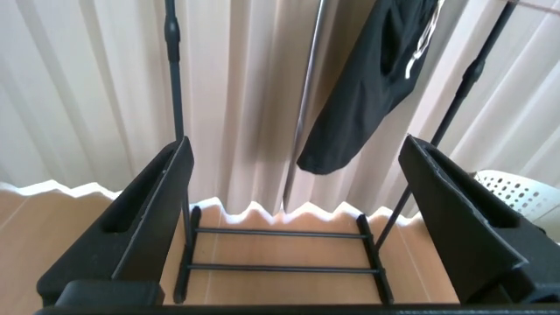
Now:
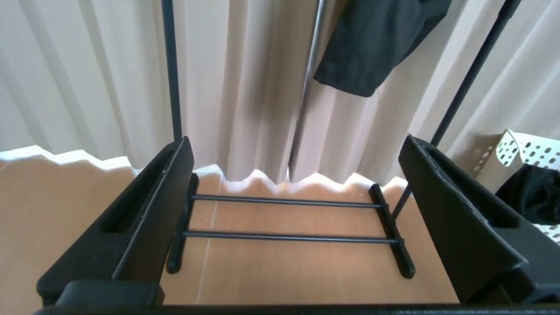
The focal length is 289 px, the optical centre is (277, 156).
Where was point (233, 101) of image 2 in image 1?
[232, 148]
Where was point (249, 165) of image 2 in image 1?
[247, 198]
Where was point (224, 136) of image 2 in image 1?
[224, 176]
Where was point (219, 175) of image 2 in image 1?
[219, 207]
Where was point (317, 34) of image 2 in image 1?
[306, 97]
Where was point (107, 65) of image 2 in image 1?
[119, 119]
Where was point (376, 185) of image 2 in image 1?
[363, 216]
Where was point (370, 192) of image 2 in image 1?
[357, 222]
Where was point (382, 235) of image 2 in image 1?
[367, 266]
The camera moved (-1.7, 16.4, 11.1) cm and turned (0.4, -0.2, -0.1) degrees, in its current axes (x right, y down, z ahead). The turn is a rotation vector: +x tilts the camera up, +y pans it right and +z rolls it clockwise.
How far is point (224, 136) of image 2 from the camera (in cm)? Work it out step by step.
Match in image 1: (224, 176)
Lens distortion: small
Without the rotation = (224, 176) rotated by (-0.4, 0.2, 0.1) degrees = (225, 178)
Parallax in y = 178 - 136 = 42 px
Pixels from centre = 178 - 156 = 22 px
Depth = (focal length · move down - pixels from centre · move ahead) / parallax = (289 · 16.4 - 22 · 11.1) / 42 = (4739.6 - 244.2) / 42 = 4495.4 / 42 = 107.0 cm
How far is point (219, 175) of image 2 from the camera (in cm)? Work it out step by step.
Match in image 1: (219, 207)
Lens distortion: small
Without the rotation = (219, 207) rotated by (-0.4, 0.2, 0.1) degrees = (220, 209)
Parallax in y = 209 - 175 = 34 px
Pixels from centre = 209 - 156 = 53 px
Depth = (focal length · move down - pixels from centre · move ahead) / parallax = (289 · 16.4 - 53 · 11.1) / 34 = (4739.6 - 588.3) / 34 = 4151.3 / 34 = 122.1 cm
